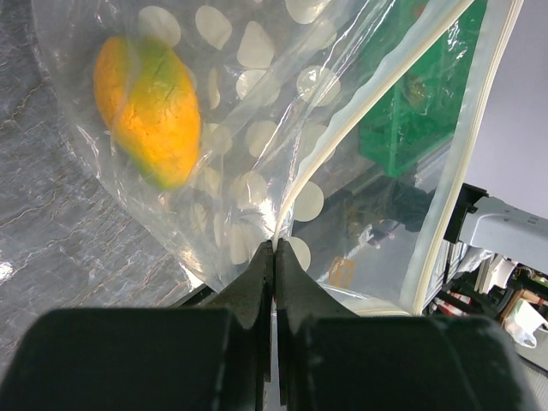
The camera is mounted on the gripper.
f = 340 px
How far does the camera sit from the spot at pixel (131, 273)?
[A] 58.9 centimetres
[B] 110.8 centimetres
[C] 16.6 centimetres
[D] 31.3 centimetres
D
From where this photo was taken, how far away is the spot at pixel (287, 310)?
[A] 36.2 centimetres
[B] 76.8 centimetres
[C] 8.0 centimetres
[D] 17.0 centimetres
C
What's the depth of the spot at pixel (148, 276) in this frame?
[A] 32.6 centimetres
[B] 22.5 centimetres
A
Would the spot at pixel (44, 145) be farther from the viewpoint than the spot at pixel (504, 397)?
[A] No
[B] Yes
B
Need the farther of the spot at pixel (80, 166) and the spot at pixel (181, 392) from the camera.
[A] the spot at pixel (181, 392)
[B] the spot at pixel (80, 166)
B
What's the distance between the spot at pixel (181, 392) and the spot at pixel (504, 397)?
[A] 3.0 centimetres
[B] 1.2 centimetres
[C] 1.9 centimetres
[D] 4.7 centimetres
A
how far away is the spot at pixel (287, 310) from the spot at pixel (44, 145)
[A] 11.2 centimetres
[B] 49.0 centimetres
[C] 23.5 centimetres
C
